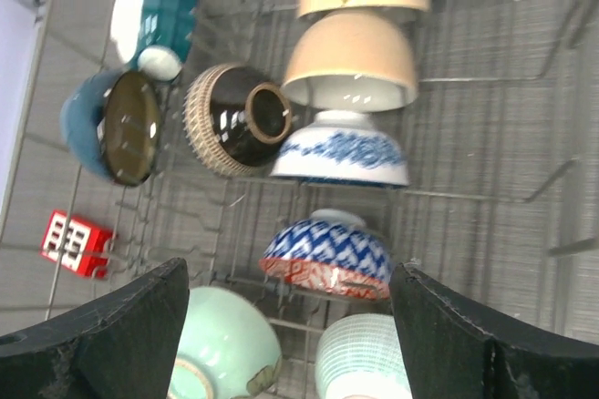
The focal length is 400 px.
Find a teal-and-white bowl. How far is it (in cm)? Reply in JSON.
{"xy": [364, 389], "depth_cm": 27.3}
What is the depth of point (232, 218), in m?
0.466
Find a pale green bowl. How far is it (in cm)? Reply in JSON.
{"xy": [229, 354], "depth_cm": 32.2}
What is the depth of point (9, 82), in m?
0.690
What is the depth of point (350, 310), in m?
0.399
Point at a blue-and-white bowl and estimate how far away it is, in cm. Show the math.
Pixel: (336, 152)
Endpoints: (285, 143), (400, 151)
Size in the image = sqrt((400 - 285)**2 + (151 - 143)**2) = 115 px
Actual size ~ 9.0 cm
Distance = focal length * actual size / size in the image = 400 * 9.0 / 115 = 31.3 cm
